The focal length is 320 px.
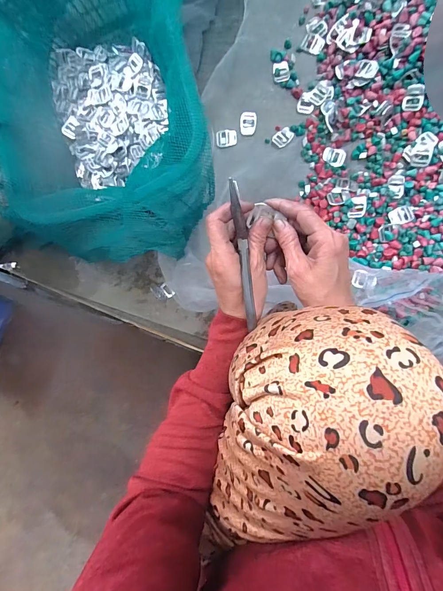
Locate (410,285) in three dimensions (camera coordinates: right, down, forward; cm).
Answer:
(27.1, -1.4, 46.0)

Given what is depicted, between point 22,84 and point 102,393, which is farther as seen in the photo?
point 102,393

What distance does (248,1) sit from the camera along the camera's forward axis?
0.59 metres

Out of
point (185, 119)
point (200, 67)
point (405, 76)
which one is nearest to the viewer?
point (185, 119)

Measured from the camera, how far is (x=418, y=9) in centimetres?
49.9

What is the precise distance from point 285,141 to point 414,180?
9.16 inches

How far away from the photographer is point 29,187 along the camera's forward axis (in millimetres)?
547

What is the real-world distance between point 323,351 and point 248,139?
1.804 ft

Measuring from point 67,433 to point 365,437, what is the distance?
874mm

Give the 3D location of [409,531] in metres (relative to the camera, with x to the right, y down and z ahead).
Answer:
(0.129, 0.161, 0.219)

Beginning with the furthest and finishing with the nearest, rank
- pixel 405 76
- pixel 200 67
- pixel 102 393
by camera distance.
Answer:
pixel 102 393 > pixel 200 67 > pixel 405 76

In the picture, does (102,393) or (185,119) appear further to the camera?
(102,393)

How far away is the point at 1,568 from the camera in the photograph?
0.88 m

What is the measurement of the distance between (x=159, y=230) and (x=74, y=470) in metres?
0.74

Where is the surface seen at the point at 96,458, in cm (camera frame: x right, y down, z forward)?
(-32.0, 41.9, 82.3)

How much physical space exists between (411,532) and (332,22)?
735 mm

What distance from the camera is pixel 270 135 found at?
602 mm

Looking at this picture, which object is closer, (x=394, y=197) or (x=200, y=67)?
(x=394, y=197)

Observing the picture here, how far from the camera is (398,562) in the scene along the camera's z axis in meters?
0.20

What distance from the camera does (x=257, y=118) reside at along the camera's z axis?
0.60 metres

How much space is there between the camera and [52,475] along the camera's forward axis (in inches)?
33.28

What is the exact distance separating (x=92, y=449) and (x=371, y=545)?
2.570 ft

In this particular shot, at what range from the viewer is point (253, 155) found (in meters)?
0.60
